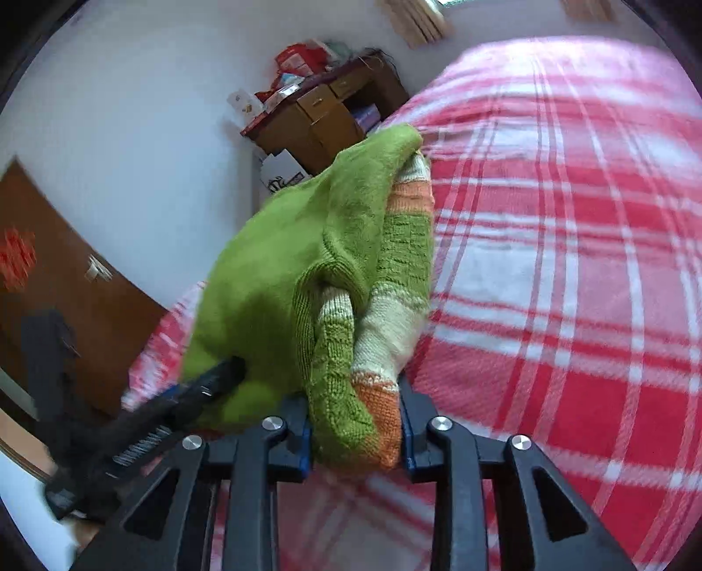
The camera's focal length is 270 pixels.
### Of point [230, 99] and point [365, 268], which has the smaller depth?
Point [365, 268]

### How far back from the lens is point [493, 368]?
10 centimeters

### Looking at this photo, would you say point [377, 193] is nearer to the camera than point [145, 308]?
Yep

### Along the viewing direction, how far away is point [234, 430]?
14 centimeters

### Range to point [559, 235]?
11 centimeters

